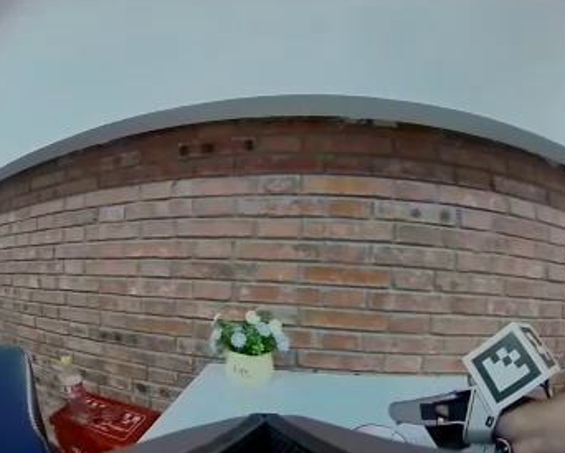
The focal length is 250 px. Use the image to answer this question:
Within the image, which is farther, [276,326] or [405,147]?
[405,147]

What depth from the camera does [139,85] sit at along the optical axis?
59.1 centimetres

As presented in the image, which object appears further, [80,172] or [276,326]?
[80,172]

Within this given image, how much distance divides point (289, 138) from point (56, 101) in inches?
29.79

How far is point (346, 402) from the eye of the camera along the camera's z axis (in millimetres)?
473

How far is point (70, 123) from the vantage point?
608mm

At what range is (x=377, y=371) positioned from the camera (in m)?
0.588

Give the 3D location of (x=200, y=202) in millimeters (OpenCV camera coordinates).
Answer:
(-224, -72, 685)

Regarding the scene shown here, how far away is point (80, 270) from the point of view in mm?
702

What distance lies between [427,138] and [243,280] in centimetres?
63.1

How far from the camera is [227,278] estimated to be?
0.653 m

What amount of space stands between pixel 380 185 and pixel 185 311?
63.4cm

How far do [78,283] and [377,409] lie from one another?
100.2 cm

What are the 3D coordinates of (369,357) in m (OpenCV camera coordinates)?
(0.243, 0.341, 0.594)

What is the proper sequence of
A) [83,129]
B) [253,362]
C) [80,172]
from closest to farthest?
[253,362] → [83,129] → [80,172]

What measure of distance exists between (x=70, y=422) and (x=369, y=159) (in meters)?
1.170

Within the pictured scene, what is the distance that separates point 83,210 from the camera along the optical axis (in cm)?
72.4

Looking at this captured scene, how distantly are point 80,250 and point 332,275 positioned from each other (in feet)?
2.729

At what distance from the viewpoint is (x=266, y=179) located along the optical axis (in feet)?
2.215

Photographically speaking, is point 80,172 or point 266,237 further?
point 80,172

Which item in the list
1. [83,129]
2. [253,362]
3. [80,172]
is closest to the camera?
[253,362]

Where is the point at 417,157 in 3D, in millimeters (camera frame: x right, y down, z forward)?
(355, -194, 649)

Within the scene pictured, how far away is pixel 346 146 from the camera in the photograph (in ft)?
2.191
